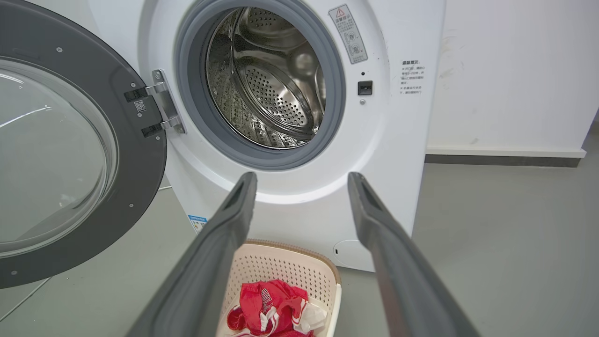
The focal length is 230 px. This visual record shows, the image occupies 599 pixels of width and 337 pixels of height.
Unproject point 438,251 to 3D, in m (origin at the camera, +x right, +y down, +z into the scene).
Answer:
(0.400, 0.237, 0.641)

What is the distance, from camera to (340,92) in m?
0.387

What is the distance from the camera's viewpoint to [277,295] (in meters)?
0.546

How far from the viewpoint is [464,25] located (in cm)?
72.4

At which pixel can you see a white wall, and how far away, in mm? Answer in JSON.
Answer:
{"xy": [514, 70], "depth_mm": 746}

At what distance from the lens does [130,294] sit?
66.2cm

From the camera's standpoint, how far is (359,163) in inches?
17.29

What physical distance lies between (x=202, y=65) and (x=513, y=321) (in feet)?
2.826

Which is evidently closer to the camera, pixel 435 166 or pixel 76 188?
pixel 76 188

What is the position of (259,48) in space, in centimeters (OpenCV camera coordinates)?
(-12.4, -39.3, 76.4)

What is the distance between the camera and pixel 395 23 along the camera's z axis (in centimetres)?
30.0

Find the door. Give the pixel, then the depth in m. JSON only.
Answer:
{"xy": [55, 154], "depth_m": 0.374}

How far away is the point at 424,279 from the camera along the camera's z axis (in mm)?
65

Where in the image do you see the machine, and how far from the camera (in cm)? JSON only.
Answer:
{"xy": [374, 154], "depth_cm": 40.9}

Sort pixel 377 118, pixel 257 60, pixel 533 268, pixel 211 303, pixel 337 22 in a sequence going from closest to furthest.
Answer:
1. pixel 211 303
2. pixel 337 22
3. pixel 377 118
4. pixel 533 268
5. pixel 257 60

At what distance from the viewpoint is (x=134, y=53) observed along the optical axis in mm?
448

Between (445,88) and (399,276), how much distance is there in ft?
3.200

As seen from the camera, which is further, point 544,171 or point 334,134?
point 544,171

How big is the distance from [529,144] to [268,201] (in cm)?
101.6

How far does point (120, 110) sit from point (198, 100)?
0.470 feet
